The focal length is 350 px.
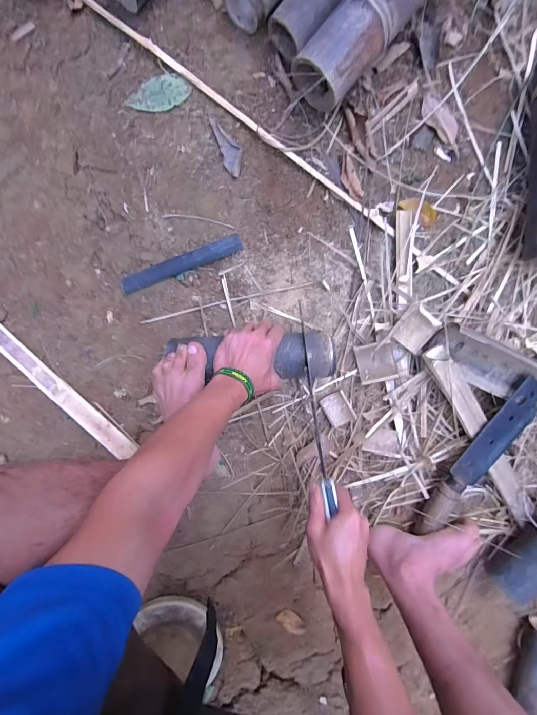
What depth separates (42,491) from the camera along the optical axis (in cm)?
29.3

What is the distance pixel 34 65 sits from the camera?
55.5 cm

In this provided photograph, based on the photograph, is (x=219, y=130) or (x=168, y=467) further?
(x=219, y=130)

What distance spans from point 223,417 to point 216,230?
33.4 centimetres

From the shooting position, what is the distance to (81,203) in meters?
0.57

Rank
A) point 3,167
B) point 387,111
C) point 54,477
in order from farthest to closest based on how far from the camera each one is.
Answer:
point 387,111 → point 3,167 → point 54,477

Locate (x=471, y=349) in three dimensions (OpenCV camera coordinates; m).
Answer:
(0.344, -0.012, 0.603)

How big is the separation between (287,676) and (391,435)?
1.712 ft

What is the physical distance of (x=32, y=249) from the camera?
1.893 feet

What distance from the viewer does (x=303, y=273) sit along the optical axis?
0.62 metres

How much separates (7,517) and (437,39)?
85.7 cm

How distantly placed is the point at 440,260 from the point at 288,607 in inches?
27.62

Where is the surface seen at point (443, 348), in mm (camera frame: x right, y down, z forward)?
(285, -13, 581)

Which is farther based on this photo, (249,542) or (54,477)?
(249,542)

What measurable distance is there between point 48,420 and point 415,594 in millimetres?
669

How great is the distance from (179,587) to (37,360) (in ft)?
1.59

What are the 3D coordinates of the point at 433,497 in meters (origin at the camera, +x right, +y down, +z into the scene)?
(0.301, 0.258, 0.642)

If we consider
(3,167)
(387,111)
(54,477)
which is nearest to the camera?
(54,477)

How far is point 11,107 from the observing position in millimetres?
550

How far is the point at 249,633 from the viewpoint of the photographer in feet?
2.18

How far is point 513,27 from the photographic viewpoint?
61.1 centimetres

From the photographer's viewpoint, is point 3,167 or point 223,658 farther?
point 223,658

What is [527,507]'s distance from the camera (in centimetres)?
65.1
